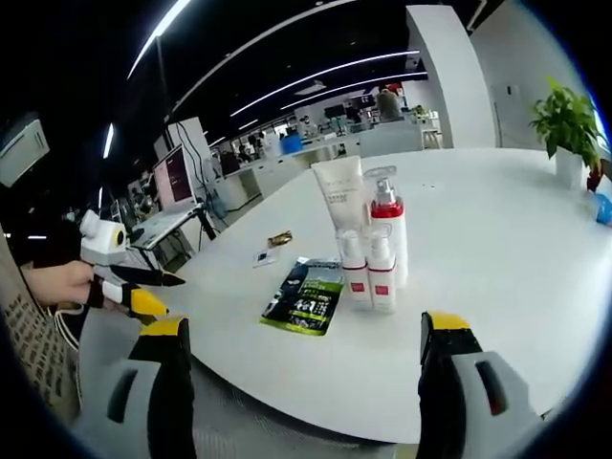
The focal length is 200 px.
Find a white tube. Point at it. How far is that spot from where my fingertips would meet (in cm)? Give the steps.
Where the fingertips would meet: pixel (321, 310), depth ≈ 12.8 cm
White tube: pixel (338, 176), depth ≈ 22.6 cm
Ahead = object depth - fingertip depth = 22.6 - 12.8 = 9.8 cm
Right of the fingertips ≈ 2.9 cm
Down from the fingertips ≈ -11.6 cm
Total distance = √(ahead² + right² + down²) = √(9.8² + 2.9² + (-11.6)²) = 15.5 cm
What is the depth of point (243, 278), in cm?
41.0
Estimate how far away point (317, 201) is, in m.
0.682
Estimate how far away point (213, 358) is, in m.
0.237
